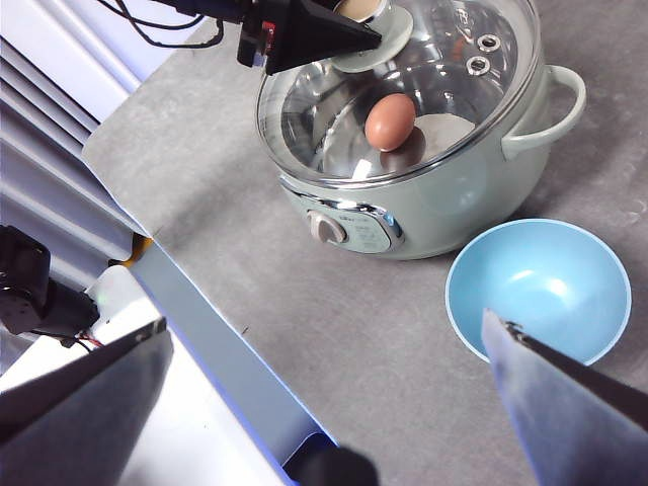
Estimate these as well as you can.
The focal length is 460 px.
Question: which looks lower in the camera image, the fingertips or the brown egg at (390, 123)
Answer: the fingertips

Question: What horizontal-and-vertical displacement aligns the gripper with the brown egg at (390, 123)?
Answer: 2.1 inches to the right, then 0.9 inches up

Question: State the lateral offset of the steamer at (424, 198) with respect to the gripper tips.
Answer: 2.7 inches to the right

